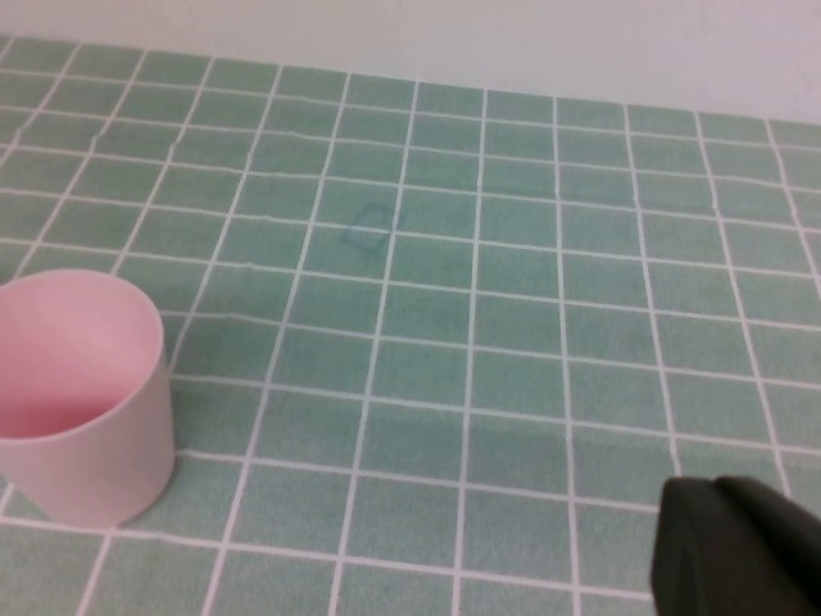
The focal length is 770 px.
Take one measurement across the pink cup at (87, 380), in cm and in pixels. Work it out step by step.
True span ≈ 10.9 cm
Edge pixels: (87, 271), (87, 526)
Apparent span = 526 - 271 = 255 px
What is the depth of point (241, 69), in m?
0.58
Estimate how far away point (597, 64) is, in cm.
55.9
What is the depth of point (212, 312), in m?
0.42
